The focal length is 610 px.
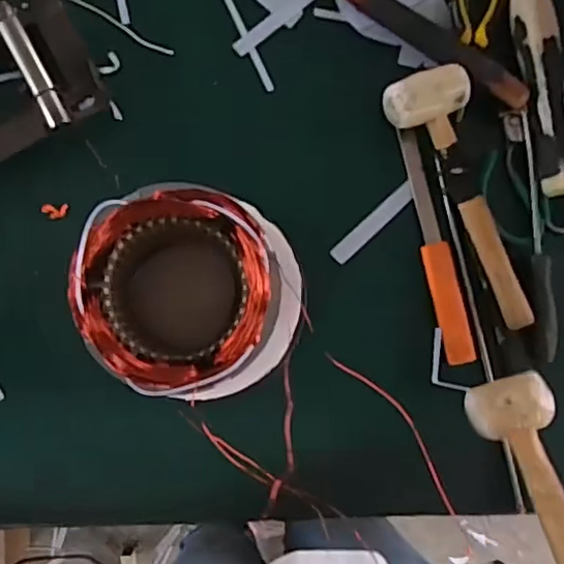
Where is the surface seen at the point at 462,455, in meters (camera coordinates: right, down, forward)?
(0.167, 0.166, 0.577)

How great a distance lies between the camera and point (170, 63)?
1.997 feet

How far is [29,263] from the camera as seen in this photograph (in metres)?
0.581

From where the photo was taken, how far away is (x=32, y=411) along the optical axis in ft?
1.876

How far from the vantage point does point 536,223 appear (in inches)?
24.44

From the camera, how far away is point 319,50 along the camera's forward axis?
62.9 cm

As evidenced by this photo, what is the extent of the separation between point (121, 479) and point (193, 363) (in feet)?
0.719

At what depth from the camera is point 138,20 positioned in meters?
0.606

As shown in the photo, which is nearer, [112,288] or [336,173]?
[112,288]

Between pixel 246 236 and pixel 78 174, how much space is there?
24.0cm

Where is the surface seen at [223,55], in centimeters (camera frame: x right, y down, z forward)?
(-6.2, -22.2, 61.7)

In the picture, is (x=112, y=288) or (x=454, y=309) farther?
(x=454, y=309)

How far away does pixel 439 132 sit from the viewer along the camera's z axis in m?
0.603

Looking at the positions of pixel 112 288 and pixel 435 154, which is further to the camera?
pixel 435 154

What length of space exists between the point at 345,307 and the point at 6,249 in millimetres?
338

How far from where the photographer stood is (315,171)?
62.2cm

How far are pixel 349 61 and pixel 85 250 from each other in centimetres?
35.4

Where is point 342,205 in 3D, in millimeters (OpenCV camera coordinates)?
(56, -73, 617)

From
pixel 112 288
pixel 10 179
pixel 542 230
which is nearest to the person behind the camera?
pixel 112 288

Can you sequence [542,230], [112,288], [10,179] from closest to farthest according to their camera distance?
[112,288], [10,179], [542,230]

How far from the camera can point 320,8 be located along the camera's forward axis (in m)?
0.632

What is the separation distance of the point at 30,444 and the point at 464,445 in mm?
421

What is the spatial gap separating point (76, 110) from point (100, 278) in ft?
0.692
